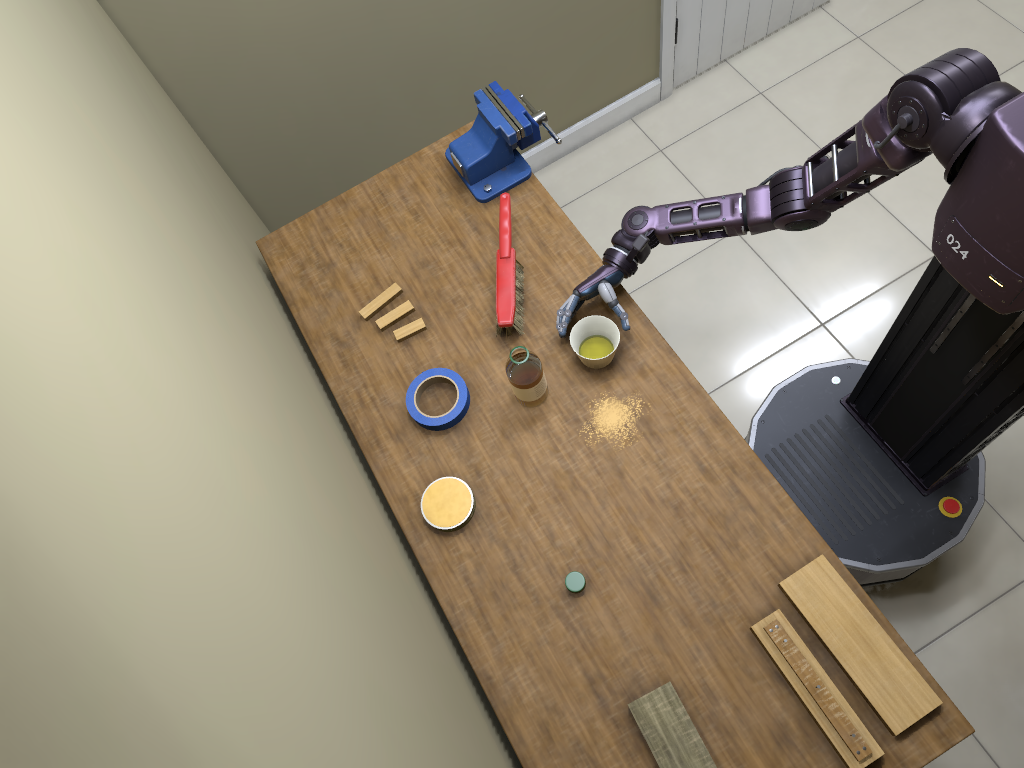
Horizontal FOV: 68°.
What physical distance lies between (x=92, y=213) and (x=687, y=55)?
226.2 centimetres

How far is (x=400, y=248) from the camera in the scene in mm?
1514

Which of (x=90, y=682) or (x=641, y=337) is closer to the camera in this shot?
(x=90, y=682)

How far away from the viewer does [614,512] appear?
48.15 inches

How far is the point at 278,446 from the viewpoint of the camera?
865 millimetres

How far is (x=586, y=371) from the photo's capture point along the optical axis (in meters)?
1.34

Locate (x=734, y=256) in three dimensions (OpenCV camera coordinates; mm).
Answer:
(680, -390, 2302)

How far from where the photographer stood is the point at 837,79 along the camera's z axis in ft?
8.27

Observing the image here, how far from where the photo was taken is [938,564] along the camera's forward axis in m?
1.85

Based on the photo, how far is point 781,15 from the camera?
8.513 feet

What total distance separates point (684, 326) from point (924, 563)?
0.90 meters

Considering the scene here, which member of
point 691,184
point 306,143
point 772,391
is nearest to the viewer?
point 772,391

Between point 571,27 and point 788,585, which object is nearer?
point 788,585

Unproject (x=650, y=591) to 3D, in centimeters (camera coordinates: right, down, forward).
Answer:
(21.4, 32.0, 116.3)

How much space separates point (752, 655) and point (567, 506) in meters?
0.35

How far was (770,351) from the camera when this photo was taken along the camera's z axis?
2154mm

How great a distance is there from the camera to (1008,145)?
0.78 m

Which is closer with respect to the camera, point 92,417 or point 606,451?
point 92,417

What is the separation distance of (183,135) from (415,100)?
703 mm

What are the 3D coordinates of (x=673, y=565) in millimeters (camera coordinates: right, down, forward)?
(252, 283, 1174)

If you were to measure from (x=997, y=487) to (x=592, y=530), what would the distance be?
1.30m

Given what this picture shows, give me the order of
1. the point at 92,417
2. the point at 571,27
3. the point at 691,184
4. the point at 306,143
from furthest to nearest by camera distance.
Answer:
1. the point at 691,184
2. the point at 571,27
3. the point at 306,143
4. the point at 92,417

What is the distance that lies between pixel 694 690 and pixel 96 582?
932 mm
